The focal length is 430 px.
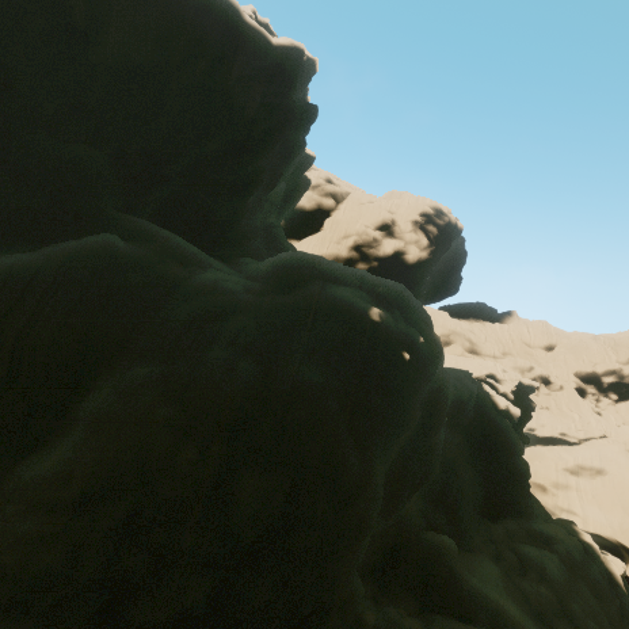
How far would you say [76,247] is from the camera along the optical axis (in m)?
20.0

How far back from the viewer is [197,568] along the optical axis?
1360 cm

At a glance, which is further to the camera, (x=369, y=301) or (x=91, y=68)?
(x=91, y=68)

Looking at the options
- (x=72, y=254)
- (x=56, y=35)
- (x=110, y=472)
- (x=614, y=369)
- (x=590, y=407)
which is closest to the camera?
(x=110, y=472)

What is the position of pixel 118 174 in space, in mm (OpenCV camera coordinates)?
(-11890, -8567, 25414)

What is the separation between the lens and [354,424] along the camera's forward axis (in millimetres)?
16215

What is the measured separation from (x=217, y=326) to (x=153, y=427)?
5.06m

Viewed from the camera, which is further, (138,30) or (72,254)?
(138,30)

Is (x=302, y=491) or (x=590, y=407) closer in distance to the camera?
(x=302, y=491)

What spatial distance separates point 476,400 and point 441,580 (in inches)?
614

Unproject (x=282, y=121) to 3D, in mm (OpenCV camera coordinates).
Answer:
(-2471, -14853, 32002)

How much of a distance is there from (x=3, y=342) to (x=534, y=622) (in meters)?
28.1

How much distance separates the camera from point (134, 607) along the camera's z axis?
514 inches

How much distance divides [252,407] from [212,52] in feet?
77.6

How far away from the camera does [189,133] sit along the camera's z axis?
2746cm

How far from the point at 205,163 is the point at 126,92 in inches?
241

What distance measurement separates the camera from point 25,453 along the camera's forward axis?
673 inches

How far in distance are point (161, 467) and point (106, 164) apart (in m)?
18.4

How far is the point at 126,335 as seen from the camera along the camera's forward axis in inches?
733

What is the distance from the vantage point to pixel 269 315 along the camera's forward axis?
19.6m

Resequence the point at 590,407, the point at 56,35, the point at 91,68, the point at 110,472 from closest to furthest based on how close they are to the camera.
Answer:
1. the point at 110,472
2. the point at 56,35
3. the point at 91,68
4. the point at 590,407

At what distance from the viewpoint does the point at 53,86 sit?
2233cm

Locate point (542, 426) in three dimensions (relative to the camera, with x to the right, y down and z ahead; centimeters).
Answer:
(3098, 1489, 6110)
